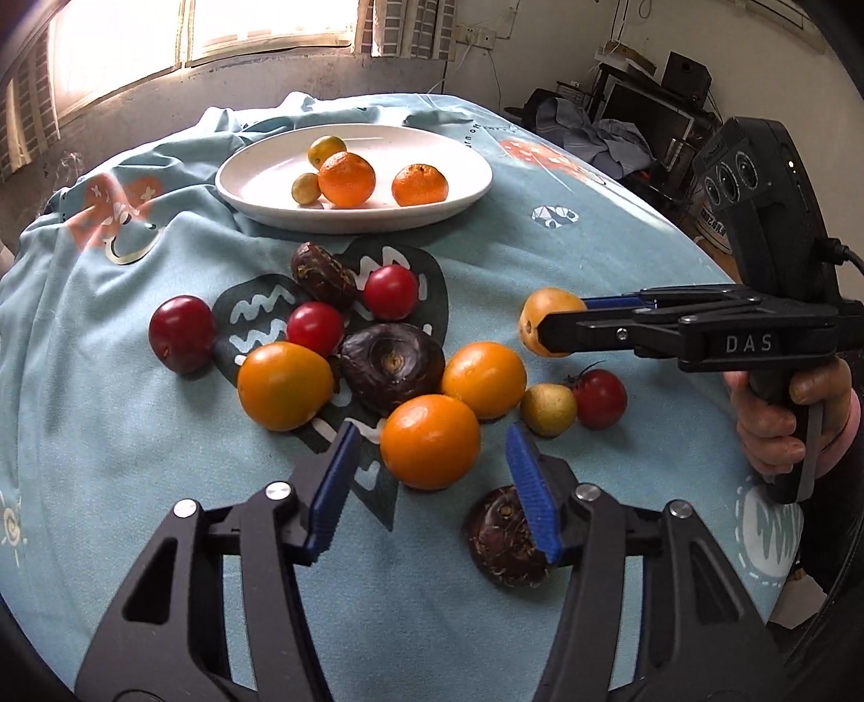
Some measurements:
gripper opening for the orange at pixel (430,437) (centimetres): 3.7
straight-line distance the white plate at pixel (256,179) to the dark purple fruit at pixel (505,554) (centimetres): 34.4
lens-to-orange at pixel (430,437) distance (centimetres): 11.2
